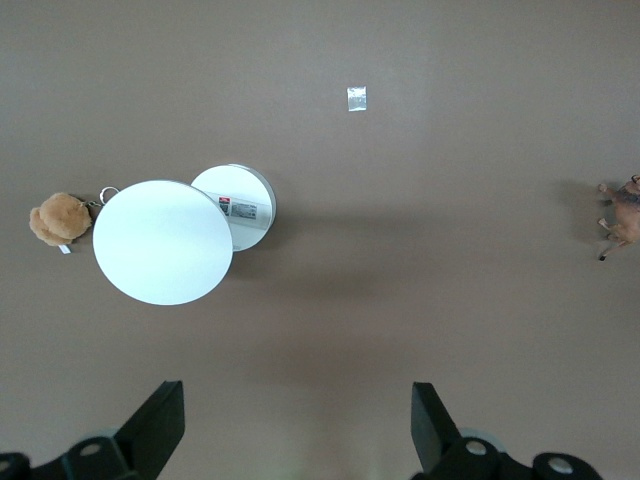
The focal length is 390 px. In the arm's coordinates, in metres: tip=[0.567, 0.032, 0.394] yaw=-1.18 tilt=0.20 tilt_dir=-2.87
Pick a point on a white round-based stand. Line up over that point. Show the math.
White round-based stand: at (243, 194)
Going straight down, the gripper lands at: (322, 208)
Gap right in the image ≈ -0.104 m
Gap up in the image ≈ 0.027 m
Image right, in the arm's axes = (cos(yaw), sin(yaw)) = (cos(-1.18), sin(-1.18)) = (0.381, -0.925)
Image up, in the arm's axes = (-sin(yaw), cos(yaw)) = (0.925, 0.381)
Move = gap right * image right + gap up * image up = -0.104 * (0.381, -0.925) + 0.027 * (0.925, 0.381) = (-0.015, 0.106) m
Target = tip + move = (0.567, 0.032) + (-0.015, 0.106) = (0.552, 0.138) m
Length of the move = sqrt((-0.015)^2 + 0.106^2) = 0.107 m
Lined up before moving (within 0.02 m)? 0.107 >= 0.02, so no
